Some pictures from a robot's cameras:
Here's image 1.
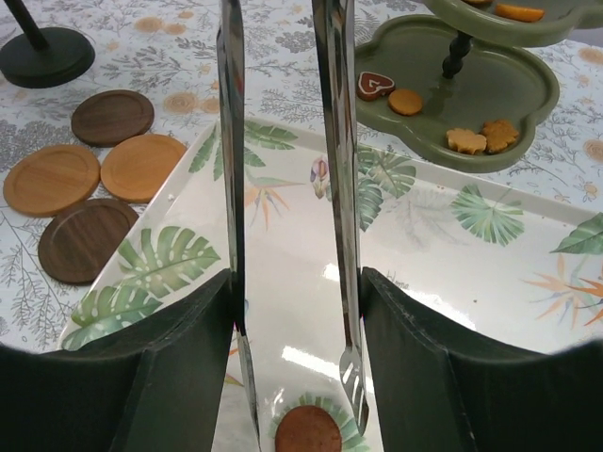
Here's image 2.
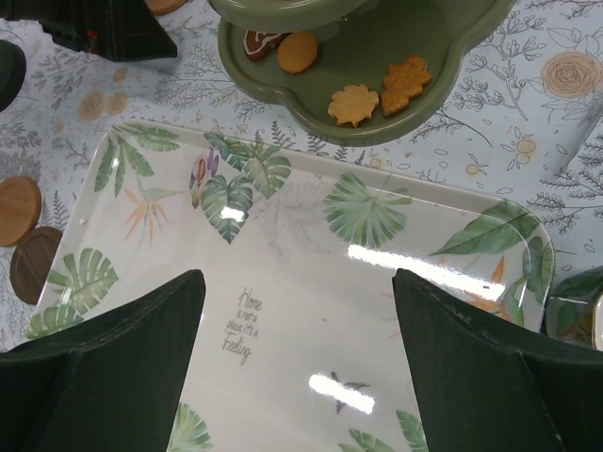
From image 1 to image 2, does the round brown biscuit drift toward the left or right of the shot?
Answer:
left
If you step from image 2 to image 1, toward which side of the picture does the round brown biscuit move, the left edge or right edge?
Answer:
right edge
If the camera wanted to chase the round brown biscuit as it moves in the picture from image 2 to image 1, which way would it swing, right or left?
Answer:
right
